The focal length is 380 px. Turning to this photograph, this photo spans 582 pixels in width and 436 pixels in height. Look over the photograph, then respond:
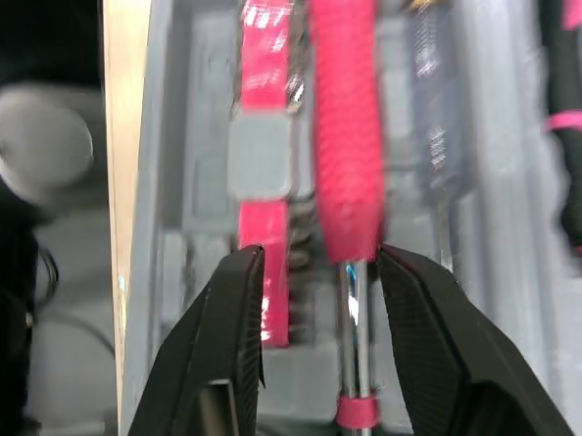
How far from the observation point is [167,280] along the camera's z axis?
129mm

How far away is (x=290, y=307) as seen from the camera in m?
0.122

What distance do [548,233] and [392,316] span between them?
55 millimetres

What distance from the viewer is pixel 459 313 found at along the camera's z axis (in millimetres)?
67

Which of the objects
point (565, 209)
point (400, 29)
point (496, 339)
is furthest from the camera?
point (400, 29)

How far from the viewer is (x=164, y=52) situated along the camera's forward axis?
0.451 ft

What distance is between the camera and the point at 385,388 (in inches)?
4.54

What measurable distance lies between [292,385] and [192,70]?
0.393 ft

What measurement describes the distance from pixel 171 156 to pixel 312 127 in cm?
5.1

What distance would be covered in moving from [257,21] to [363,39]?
0.126 ft

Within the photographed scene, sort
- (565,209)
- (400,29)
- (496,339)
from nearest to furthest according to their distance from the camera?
(496,339), (565,209), (400,29)

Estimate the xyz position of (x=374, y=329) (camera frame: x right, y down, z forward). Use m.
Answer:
(0.026, 0.035, 0.119)

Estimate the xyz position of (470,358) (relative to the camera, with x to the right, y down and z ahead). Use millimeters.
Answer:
(28, 22, 59)

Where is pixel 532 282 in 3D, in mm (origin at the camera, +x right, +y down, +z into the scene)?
(68, 18, 107)

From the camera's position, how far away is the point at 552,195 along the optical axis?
112 mm

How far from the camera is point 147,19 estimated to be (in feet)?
0.544

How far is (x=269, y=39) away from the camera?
13.4 cm

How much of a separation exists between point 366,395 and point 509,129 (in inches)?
3.56

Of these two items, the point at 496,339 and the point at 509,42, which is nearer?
the point at 496,339

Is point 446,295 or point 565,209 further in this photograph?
point 565,209

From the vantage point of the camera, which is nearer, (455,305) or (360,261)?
(455,305)

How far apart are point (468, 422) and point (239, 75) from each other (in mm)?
121

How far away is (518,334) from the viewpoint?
106 millimetres
